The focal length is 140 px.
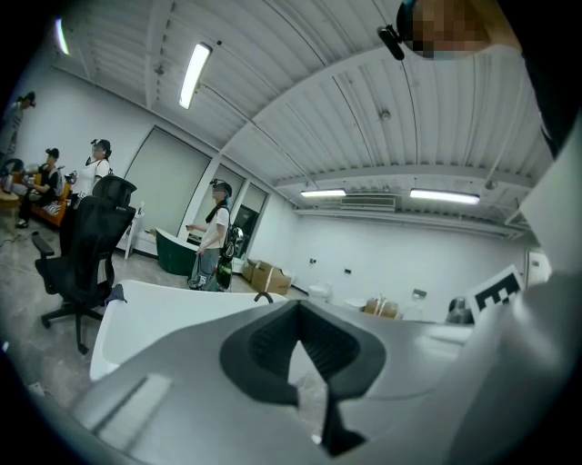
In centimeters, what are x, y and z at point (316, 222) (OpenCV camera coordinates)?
(74.5, -30.1, 432.1)

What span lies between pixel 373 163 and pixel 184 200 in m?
3.766

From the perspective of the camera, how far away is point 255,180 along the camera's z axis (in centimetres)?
350.7

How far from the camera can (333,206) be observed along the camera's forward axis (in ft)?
12.584

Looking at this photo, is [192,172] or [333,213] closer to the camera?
[192,172]

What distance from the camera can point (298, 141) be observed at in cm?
205.3

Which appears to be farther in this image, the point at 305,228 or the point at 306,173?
the point at 305,228

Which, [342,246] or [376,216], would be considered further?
[342,246]

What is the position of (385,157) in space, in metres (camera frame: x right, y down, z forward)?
(1.404, -1.153, 1.720)

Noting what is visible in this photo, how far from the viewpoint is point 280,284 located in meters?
3.048

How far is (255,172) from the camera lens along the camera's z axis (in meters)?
3.213

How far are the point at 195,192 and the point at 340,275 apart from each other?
3.987 meters

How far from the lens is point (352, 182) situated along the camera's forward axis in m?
2.645

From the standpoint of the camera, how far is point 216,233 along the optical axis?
1.361 metres

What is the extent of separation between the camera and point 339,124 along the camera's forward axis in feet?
4.980

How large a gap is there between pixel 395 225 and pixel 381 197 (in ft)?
2.992

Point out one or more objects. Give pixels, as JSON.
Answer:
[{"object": "bathtub", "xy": [155, 312]}]

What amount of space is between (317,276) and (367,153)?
10.392 ft
